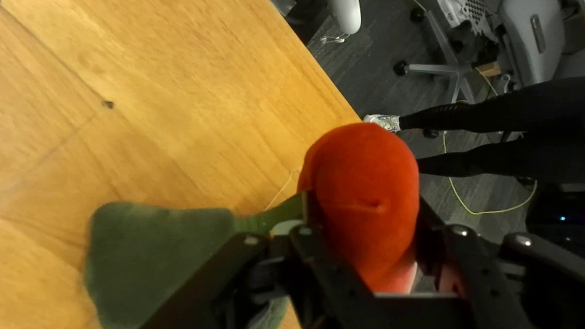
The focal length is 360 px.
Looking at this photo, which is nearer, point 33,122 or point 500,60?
point 33,122

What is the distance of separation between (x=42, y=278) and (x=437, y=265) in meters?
0.18

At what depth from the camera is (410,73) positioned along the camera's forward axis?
196.8 centimetres

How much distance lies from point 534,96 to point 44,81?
1356 millimetres

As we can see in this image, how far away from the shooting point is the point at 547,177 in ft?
4.02

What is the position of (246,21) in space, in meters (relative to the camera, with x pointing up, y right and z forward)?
(0.103, -0.033, 0.257)

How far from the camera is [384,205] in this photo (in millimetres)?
139

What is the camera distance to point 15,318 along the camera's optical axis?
0.17m

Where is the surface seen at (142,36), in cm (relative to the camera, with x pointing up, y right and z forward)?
(7.6, -8.9, 21.5)

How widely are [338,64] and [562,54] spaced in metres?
1.32

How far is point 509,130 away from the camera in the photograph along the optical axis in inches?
49.67

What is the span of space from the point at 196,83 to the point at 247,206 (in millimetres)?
88

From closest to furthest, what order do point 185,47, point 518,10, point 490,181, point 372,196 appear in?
point 372,196 < point 185,47 < point 518,10 < point 490,181

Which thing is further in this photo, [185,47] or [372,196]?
[185,47]

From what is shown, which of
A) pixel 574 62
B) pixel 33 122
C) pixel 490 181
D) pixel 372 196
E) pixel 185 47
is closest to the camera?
pixel 372 196

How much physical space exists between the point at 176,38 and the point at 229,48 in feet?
0.12

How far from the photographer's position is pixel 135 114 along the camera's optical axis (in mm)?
209

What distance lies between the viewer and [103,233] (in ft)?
0.62

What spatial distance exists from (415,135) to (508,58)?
63.5 cm

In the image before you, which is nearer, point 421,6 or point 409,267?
point 409,267

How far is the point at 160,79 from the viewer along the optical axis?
219 mm

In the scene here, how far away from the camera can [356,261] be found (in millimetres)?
141

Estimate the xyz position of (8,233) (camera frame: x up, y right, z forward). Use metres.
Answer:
(-0.033, -0.135, 0.172)
